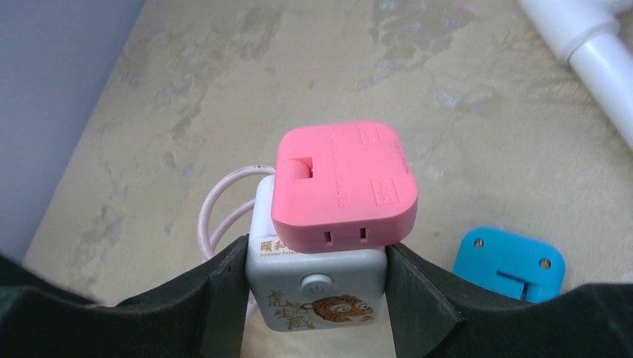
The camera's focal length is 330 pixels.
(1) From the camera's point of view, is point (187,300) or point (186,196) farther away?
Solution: point (186,196)
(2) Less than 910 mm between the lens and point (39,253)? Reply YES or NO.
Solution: YES
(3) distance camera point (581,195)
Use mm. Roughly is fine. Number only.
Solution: 198
